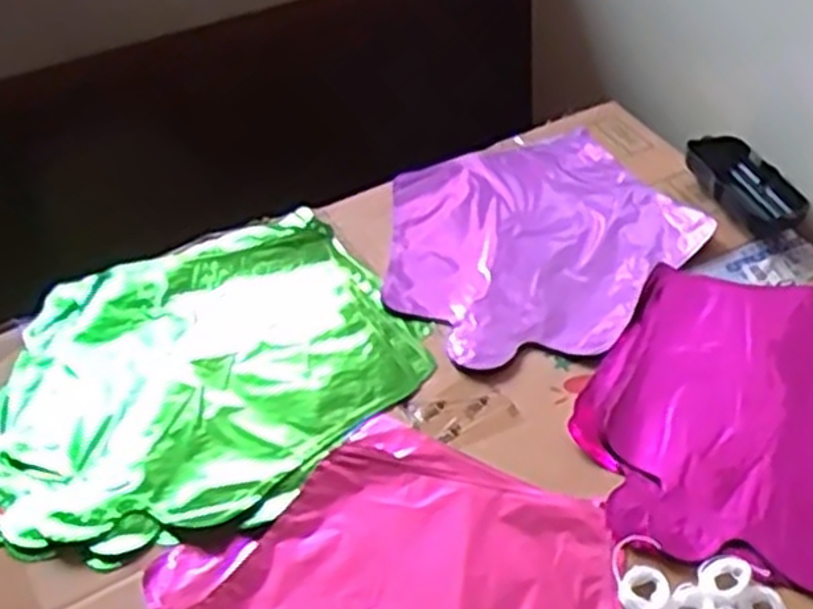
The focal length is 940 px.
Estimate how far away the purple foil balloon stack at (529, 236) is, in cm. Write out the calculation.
Edges: (381, 297), (716, 223)
Physical size: about 25.0 cm
Size in pixels = sqrt((716 - 381)^2 + (297 - 223)^2) = 343 px
Distance from the camera = focal length * physical size / size in pixels = 940 * 25.0 / 343 = 68.5 cm
